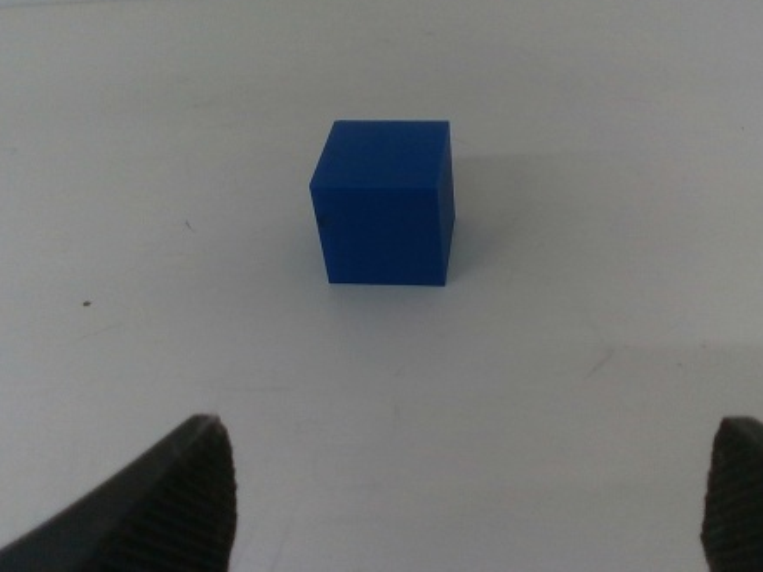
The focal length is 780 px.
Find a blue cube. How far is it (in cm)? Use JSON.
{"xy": [383, 181], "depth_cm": 30.7}
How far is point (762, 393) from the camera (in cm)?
27.4
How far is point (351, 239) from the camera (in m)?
0.322
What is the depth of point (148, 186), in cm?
40.8
